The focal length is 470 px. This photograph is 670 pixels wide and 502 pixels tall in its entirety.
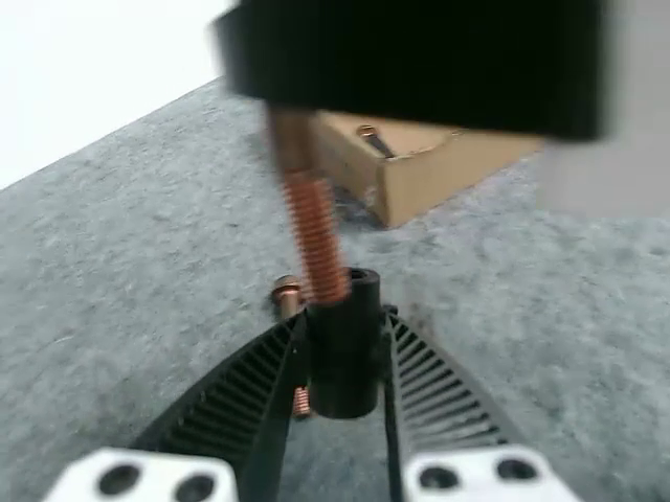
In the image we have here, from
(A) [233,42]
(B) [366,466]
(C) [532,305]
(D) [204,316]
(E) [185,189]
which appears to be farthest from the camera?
(E) [185,189]

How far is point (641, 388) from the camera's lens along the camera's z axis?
189mm

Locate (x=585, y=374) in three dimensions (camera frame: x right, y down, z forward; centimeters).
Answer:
(10.4, 5.1, 19.6)

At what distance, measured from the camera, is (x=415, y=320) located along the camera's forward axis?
0.230 metres

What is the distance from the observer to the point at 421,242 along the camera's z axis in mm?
267

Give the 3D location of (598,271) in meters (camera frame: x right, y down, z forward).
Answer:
(0.128, 0.009, 0.231)

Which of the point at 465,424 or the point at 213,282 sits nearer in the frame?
the point at 465,424

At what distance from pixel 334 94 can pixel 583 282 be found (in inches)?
8.03

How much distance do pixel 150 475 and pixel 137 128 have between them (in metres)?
0.421

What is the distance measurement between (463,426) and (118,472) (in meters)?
0.058

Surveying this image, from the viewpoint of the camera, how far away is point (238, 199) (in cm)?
33.0

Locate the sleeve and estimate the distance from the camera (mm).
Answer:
[344,370], 125 mm

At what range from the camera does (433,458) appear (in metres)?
0.076

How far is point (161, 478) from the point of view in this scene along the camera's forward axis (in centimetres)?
7.1

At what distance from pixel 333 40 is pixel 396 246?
21.0cm

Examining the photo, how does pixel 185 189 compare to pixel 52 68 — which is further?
pixel 52 68

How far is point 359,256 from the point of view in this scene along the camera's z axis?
0.267 m

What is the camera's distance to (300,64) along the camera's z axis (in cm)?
6.6
